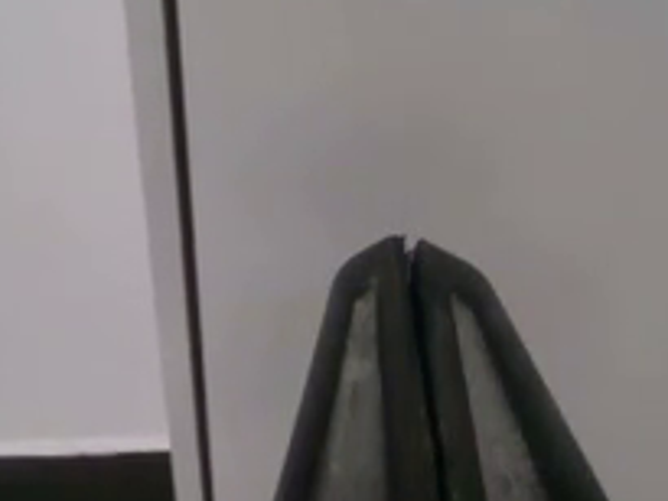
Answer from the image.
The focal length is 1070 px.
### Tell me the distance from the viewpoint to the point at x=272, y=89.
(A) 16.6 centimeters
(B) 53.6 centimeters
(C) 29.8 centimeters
C

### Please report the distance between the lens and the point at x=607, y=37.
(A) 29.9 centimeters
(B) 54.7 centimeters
A

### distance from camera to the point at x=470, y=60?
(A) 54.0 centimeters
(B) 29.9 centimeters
B

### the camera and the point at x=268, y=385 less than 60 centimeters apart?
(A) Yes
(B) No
A

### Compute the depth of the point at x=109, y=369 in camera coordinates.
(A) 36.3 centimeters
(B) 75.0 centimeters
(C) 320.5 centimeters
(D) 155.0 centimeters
B

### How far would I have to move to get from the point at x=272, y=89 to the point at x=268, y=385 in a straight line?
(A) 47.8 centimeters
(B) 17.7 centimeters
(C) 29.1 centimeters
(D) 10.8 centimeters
D

